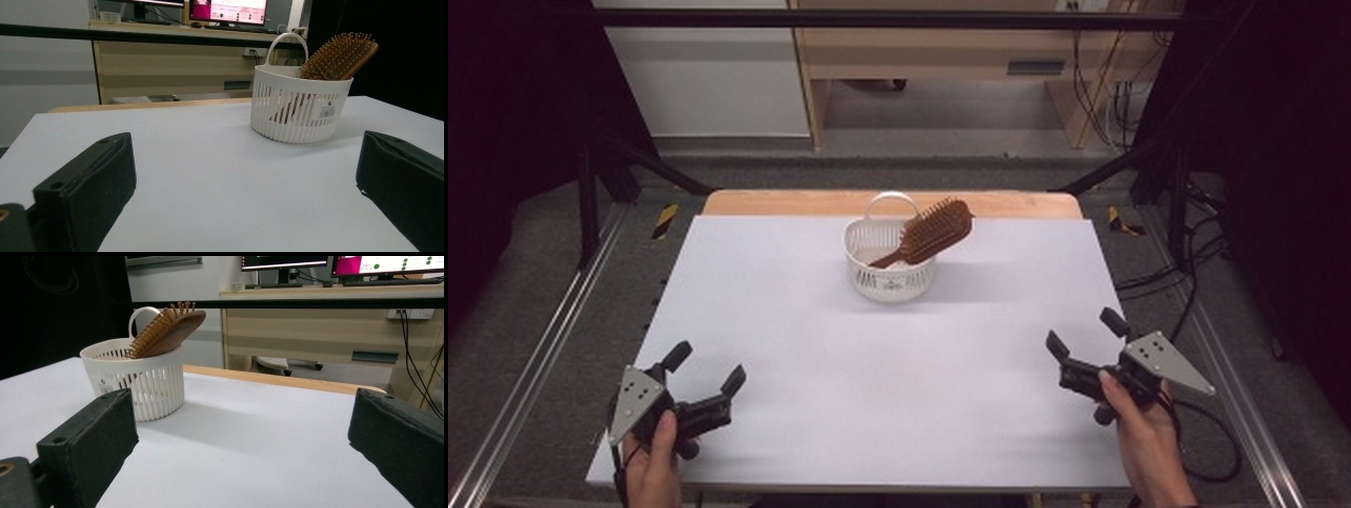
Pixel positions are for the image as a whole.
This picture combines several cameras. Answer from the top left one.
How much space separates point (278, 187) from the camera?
0.845 ft

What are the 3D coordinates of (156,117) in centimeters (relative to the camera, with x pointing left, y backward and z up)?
(11.7, -41.2, 1.4)

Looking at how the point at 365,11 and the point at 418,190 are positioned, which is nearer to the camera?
the point at 418,190

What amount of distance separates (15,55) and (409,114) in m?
1.569

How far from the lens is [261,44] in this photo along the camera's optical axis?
4.259 feet

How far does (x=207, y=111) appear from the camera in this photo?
1.513 feet

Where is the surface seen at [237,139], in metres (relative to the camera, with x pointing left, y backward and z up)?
(-0.024, -0.359, -0.021)

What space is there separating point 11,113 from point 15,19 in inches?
18.18

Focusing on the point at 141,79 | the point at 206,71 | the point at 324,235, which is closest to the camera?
the point at 324,235

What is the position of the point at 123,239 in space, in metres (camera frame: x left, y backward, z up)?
(0.078, -0.181, -0.090)

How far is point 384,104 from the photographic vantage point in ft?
2.039

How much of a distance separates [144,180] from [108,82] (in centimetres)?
127.8

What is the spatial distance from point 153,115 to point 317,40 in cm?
126.4

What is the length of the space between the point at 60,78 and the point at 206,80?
840mm

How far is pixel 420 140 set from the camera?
0.413 m

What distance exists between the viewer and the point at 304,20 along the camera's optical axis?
9.284 feet

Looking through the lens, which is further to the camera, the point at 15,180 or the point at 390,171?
the point at 15,180

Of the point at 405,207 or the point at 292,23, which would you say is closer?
the point at 405,207

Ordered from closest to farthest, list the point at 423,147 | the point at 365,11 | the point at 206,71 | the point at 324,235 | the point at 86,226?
1. the point at 86,226
2. the point at 324,235
3. the point at 423,147
4. the point at 365,11
5. the point at 206,71

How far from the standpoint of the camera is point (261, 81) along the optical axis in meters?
0.350

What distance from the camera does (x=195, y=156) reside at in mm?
303

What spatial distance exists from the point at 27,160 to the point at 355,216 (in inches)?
14.18

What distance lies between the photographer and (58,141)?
1.009 ft
